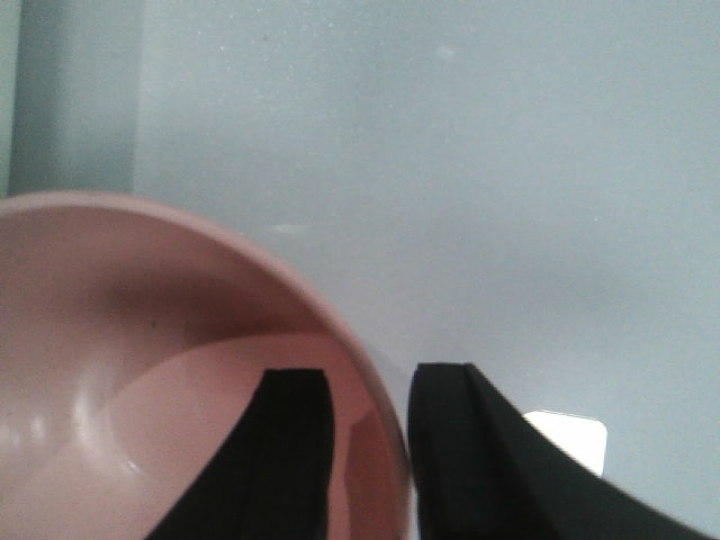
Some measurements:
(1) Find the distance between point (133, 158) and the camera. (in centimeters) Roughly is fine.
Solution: 19 cm
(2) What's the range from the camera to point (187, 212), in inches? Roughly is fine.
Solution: 7 in
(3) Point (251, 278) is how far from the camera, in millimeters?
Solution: 147 mm
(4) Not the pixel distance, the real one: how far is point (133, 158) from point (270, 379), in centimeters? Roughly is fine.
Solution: 12 cm
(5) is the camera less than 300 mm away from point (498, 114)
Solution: yes
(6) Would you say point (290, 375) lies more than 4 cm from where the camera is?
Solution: yes
